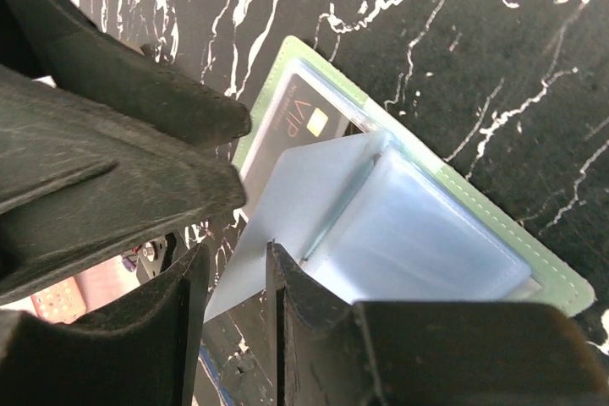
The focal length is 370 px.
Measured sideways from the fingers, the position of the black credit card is 0.04 m to the right.
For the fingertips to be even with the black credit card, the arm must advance 0.06 m.
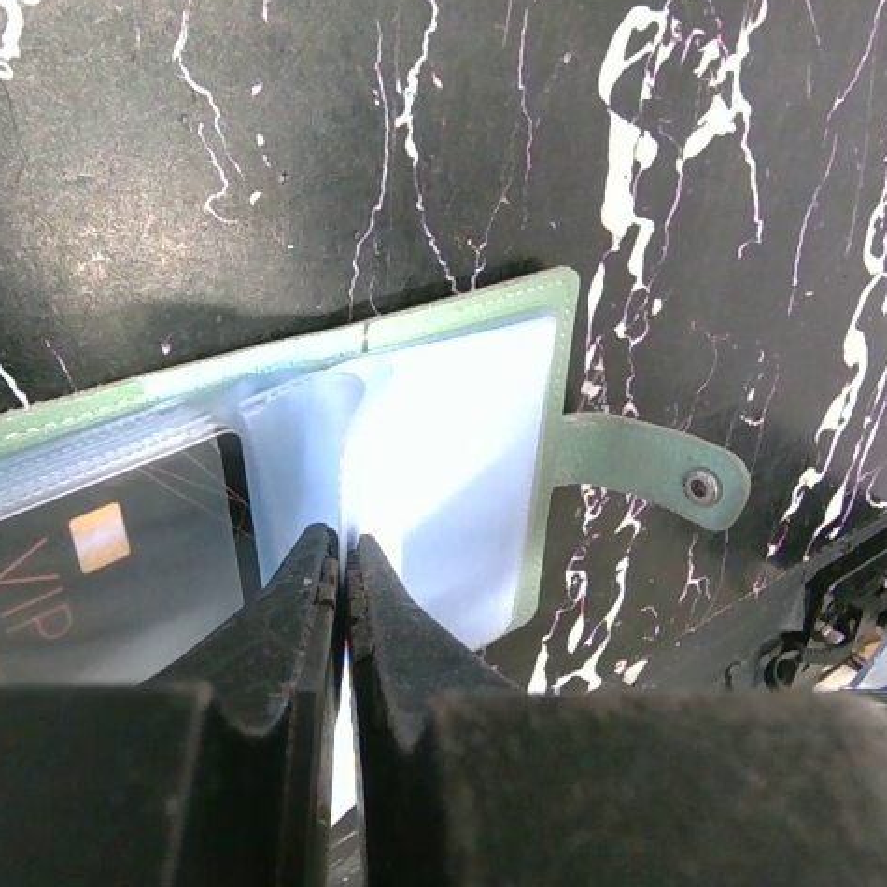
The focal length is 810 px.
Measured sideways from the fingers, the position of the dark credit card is 0.04 m to the left.
